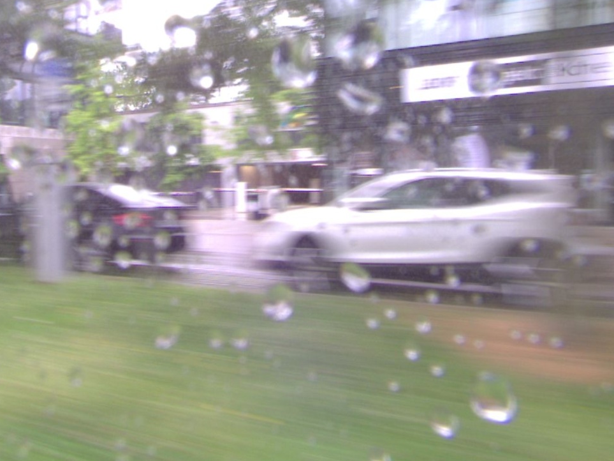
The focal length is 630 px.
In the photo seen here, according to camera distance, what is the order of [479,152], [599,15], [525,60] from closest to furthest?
[599,15] → [525,60] → [479,152]

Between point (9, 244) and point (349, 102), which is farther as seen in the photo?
point (349, 102)

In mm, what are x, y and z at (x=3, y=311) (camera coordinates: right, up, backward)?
(-3237, -836, -6410)

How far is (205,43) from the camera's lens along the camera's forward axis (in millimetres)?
5885

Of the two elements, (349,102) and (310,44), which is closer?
(310,44)

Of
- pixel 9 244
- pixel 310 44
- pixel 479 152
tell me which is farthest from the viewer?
pixel 479 152

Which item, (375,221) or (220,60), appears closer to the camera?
(220,60)

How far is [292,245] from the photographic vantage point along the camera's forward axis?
8780 millimetres

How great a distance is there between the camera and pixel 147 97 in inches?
246

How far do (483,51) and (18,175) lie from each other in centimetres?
2561

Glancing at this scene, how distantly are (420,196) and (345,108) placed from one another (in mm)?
12632

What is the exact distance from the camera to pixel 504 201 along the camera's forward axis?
25.0ft

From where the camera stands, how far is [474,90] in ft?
57.6

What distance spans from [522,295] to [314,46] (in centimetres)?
360

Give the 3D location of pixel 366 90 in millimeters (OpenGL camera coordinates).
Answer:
(2075, 4814, -22546)

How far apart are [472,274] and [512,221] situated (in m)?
0.74

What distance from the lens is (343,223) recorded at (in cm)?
820

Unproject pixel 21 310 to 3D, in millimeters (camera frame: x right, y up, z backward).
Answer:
(-3125, -849, -6590)

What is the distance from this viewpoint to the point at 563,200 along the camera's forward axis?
505 centimetres

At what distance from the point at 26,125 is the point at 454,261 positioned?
3145cm

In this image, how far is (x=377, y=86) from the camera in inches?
749

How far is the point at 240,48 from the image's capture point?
19.0ft

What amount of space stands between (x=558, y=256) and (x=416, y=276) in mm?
2694
